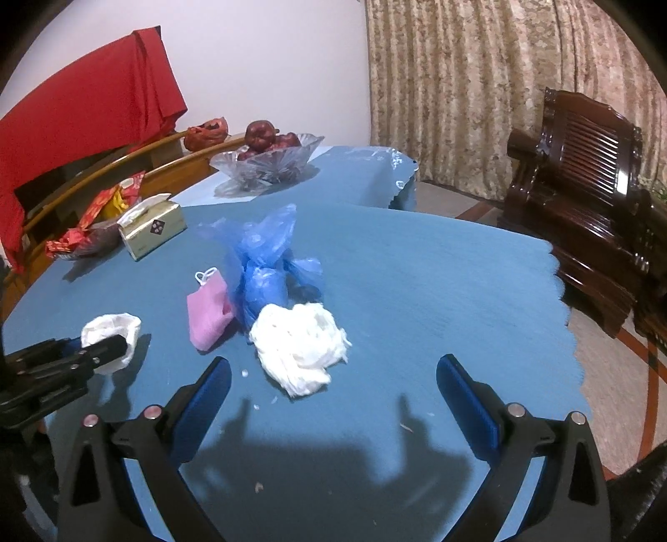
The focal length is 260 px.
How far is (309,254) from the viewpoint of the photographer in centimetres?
28.9

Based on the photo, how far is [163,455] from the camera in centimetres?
4.5

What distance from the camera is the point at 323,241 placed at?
30.5 centimetres

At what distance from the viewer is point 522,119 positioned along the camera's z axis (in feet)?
3.610

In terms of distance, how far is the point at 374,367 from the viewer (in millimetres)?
172

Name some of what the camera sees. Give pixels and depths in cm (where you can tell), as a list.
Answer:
- pink face mask [206, 309]: 19.3 cm
- blue plastic bag [267, 259]: 18.2 cm
- dark wooden armchair [584, 167]

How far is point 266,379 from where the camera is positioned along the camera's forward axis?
17.2 cm

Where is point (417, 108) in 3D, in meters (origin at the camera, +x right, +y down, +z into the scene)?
(0.685, -1.441, 1.662)

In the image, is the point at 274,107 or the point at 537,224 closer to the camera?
the point at 537,224

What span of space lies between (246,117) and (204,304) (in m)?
1.667

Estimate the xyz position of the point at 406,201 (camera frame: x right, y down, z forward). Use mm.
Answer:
(268, -305, 882)

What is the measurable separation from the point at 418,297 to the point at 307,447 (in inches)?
6.08

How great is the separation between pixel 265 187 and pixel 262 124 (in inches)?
5.67

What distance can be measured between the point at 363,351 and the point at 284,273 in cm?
8.4

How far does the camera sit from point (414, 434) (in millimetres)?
131

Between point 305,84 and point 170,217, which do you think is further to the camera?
point 305,84

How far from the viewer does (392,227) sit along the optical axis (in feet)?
0.992

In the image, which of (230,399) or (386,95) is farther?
(386,95)
